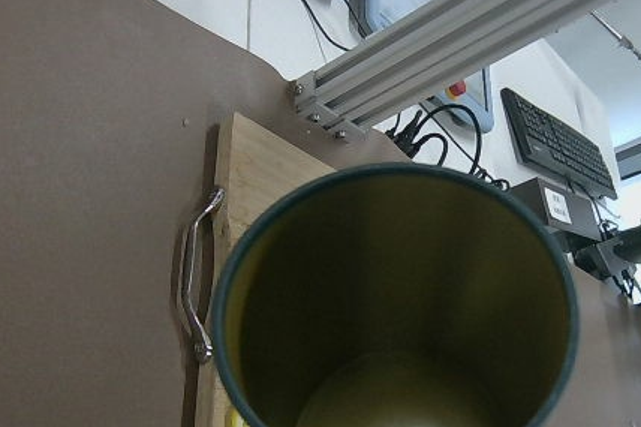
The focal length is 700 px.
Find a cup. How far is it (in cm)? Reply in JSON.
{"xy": [396, 306], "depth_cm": 21.0}
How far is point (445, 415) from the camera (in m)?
0.213
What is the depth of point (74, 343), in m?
0.356
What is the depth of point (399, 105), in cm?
57.2
